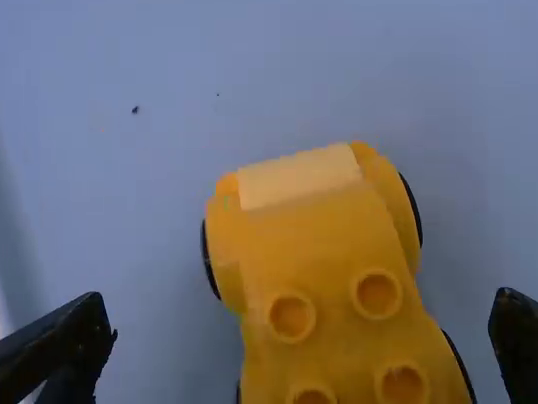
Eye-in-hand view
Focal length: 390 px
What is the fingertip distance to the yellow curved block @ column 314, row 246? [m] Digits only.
0.025
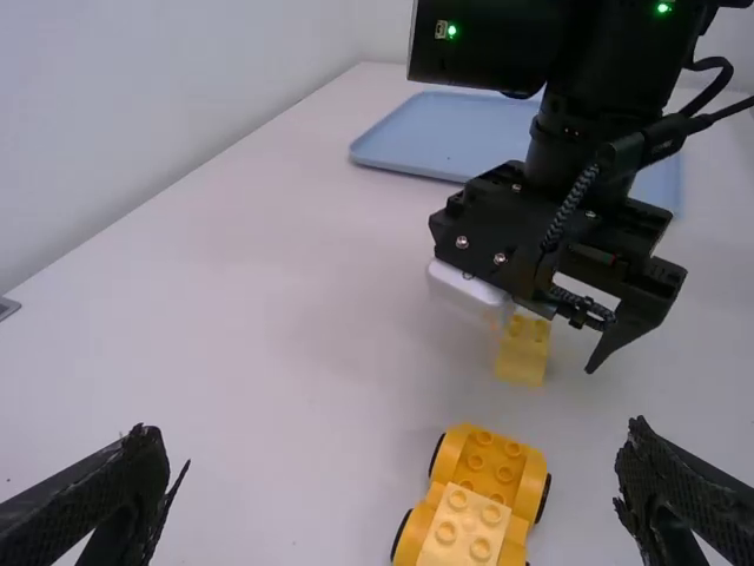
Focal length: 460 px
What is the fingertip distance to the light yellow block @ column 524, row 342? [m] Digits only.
0.234
